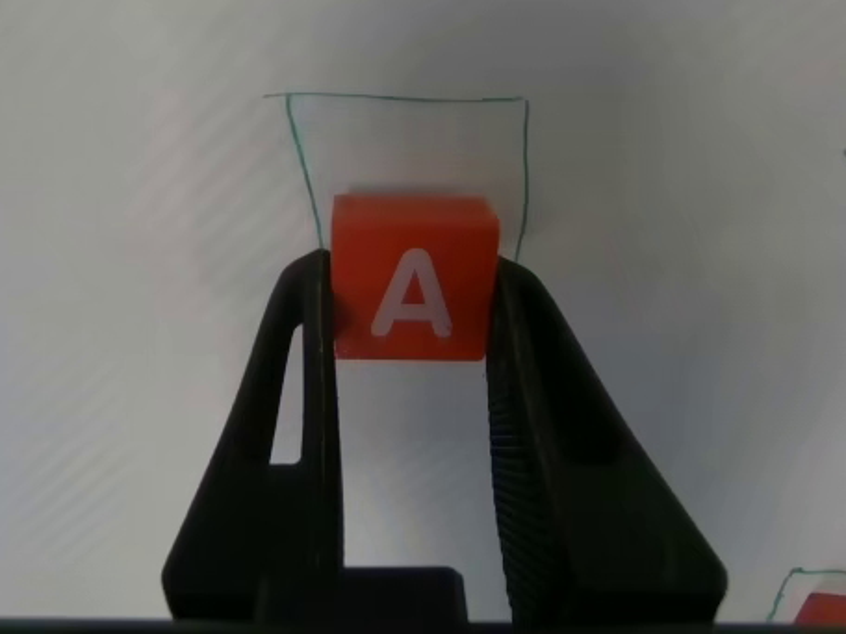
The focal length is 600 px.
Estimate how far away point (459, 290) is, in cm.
10.9
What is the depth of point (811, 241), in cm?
12.9
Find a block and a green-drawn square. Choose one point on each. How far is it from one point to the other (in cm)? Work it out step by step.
Block: pixel (412, 245), depth ≈ 10.5 cm
Green-drawn square: pixel (401, 102), depth ≈ 11.9 cm
Difference across the image ≈ 3.0 cm
Depth difference = 11.9 − 10.5 = 1.4 cm
Straight-line distance = √(difference across the image² + depth difference²) = √(3.0² + 1.4²) = 3.3 cm
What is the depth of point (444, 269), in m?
0.107
